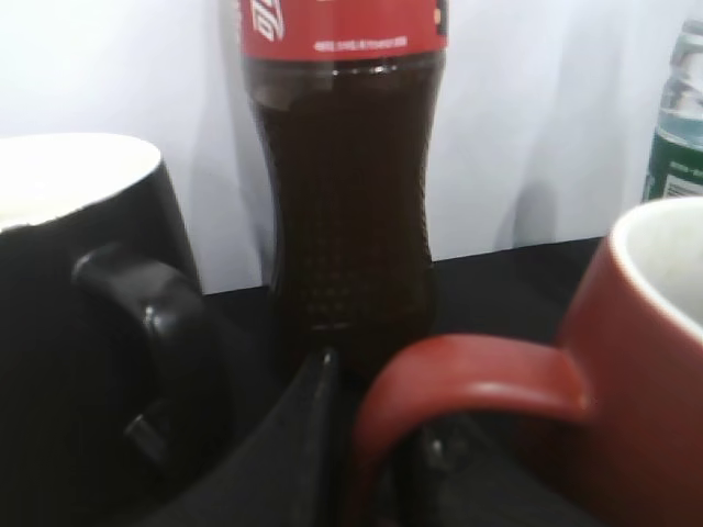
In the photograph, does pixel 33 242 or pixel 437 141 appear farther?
pixel 437 141

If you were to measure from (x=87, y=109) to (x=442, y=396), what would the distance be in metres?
0.20

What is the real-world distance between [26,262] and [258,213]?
132 mm

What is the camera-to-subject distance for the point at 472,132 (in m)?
0.26

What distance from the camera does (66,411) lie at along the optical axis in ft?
0.43

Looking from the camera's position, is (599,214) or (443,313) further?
(599,214)

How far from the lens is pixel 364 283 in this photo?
0.17 metres

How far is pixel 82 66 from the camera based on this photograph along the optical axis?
0.690 ft

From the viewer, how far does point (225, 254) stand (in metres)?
0.25

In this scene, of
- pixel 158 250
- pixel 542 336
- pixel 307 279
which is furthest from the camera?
pixel 542 336

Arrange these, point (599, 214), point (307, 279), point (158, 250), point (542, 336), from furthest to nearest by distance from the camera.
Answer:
point (599, 214), point (542, 336), point (307, 279), point (158, 250)

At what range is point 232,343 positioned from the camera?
21.7 centimetres

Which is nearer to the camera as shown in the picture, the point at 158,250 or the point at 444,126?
the point at 158,250

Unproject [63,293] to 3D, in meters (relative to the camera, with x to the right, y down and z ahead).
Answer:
(-0.066, 0.011, 0.124)

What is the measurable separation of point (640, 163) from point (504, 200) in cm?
7.3

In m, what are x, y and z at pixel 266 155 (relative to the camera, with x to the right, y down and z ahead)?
(-0.026, -0.027, 0.164)

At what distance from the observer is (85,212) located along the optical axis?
127mm

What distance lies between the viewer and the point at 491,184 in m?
0.27

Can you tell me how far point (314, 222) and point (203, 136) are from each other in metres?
0.09

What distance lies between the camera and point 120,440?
0.14 m

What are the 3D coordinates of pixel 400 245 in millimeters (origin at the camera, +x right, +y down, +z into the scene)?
(16, 0, 174)

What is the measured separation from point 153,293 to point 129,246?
24 millimetres

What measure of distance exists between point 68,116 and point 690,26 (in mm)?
224
